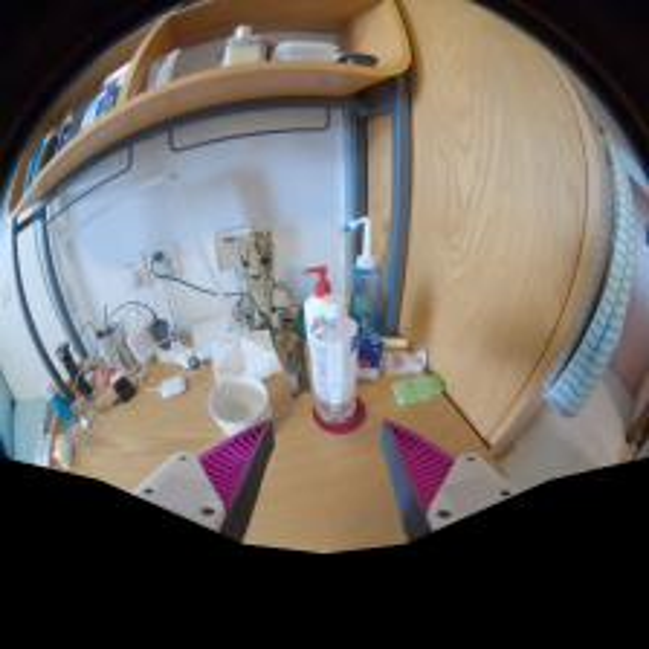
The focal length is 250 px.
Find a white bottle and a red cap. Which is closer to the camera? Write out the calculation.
White bottle: pixel (334, 334), depth ≈ 27.3 cm
Red cap: pixel (323, 288), depth ≈ 40.9 cm
Comparison: 27.3 < 40.9
Closer to the camera: white bottle
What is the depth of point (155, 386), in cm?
43.8
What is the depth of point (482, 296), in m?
0.296
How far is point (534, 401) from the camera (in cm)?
23.6
